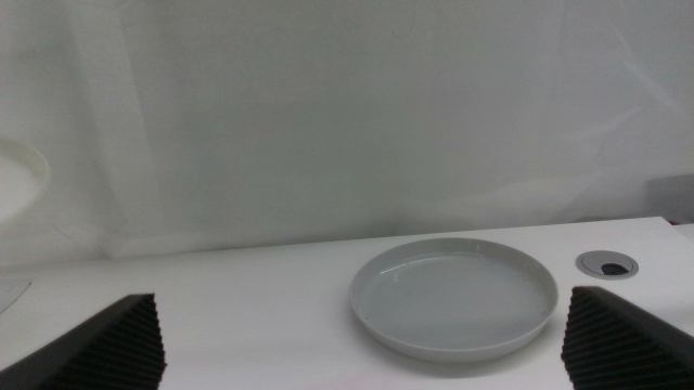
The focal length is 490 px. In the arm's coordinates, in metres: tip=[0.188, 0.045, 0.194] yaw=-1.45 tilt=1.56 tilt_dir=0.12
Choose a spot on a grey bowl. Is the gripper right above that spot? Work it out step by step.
Grey bowl: at (454, 295)
Spot straight below the gripper: below the picture
Error right in the picture ≈ 0.083 m
Error up in the picture ≈ 0.303 m
Picture right, in the arm's axes = (cos(yaw), sin(yaw)) = (cos(-1.45), sin(-1.45)) = (0.121, -0.993)
Picture up, in the arm's axes = (-sin(yaw), cos(yaw)) = (0.993, 0.121)
Move = error right × picture right + error up × picture up = 0.083 × (0.121, -0.993) + 0.303 × (0.993, 0.121) = (0.311, -0.046) m
New position = tip + move = (0.188, 0.045) + (0.311, -0.046) = (0.499, -0.001) m
Length of the move = √(0.311² + (-0.046)²) = 0.314 m
Lined up (within 0.02 m)? 0.314 ≥ 0.02, so no
